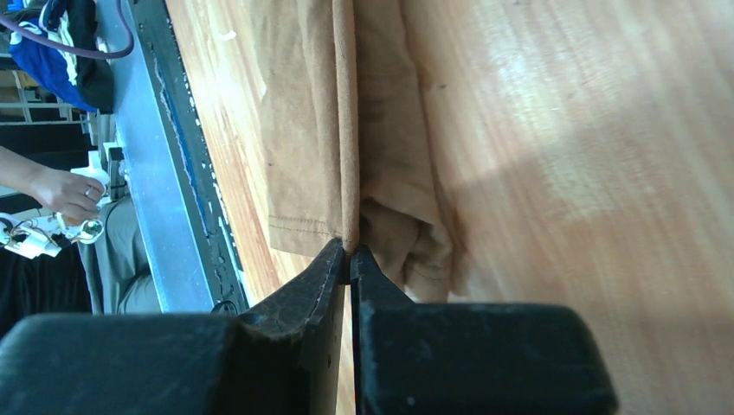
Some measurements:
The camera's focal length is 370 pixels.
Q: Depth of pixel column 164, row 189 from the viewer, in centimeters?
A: 53.6
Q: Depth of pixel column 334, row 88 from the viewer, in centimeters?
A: 15.2
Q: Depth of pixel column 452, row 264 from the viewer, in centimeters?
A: 14.7
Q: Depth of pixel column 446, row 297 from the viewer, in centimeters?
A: 14.8
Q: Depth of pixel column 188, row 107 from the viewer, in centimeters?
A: 38.5
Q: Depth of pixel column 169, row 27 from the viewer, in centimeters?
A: 38.8
